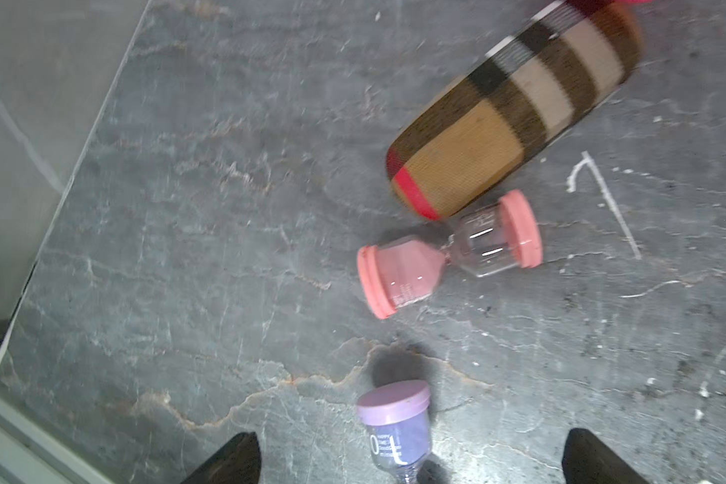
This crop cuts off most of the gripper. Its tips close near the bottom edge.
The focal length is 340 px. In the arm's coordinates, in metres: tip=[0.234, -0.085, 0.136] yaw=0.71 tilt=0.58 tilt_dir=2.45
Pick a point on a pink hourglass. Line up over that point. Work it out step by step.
Pink hourglass: pixel (493, 240)
Going straight down, the gripper lands at: (432, 370)
Error right in the picture ~ 0.037 m
Error up in the picture ~ 0.074 m
Picture right, in the arm's axes = (cos(yaw), sin(yaw)) = (cos(0.71), sin(0.71)) = (0.758, 0.652)
Picture up, in the arm's axes = (-sin(yaw), cos(yaw)) = (-0.652, 0.758)
Move = error right * picture right + error up * picture up = 0.037 * (0.758, 0.652) + 0.074 * (-0.652, 0.758) = (-0.020, 0.080) m
New position = tip + move = (0.234, -0.085) + (-0.020, 0.080) = (0.214, -0.005) m
Length of the move = sqrt((-0.020)**2 + 0.080**2) = 0.082 m
Lined up already (within 0.02 m)? 0.082 >= 0.02, so no
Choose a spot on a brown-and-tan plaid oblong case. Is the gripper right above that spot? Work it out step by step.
Brown-and-tan plaid oblong case: pixel (550, 71)
Going straight down, the gripper lands at: (432, 370)
Error right in the picture ~ 0.067 m
Error up in the picture ~ 0.158 m
Picture right, in the arm's axes = (cos(yaw), sin(yaw)) = (cos(0.71), sin(0.71)) = (0.758, 0.652)
Picture up, in the arm's axes = (-sin(yaw), cos(yaw)) = (-0.652, 0.758)
Move = error right * picture right + error up * picture up = 0.067 * (0.758, 0.652) + 0.158 * (-0.652, 0.758) = (-0.052, 0.163) m
New position = tip + move = (0.234, -0.085) + (-0.052, 0.163) = (0.182, 0.078) m
Length of the move = sqrt((-0.052)**2 + 0.163**2) = 0.171 m
Lined up (within 0.02 m)? 0.171 >= 0.02, so no
